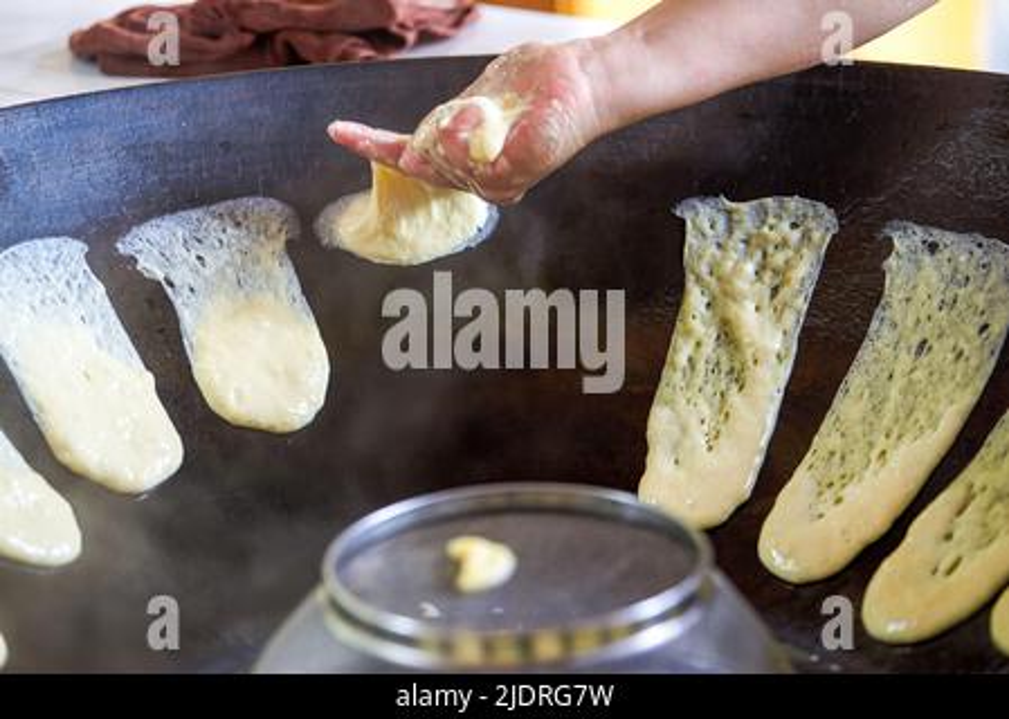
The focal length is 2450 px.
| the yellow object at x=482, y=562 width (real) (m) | 0.03 |
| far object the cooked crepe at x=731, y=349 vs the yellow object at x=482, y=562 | cooked crepe |
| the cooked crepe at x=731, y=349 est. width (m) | 0.08 |
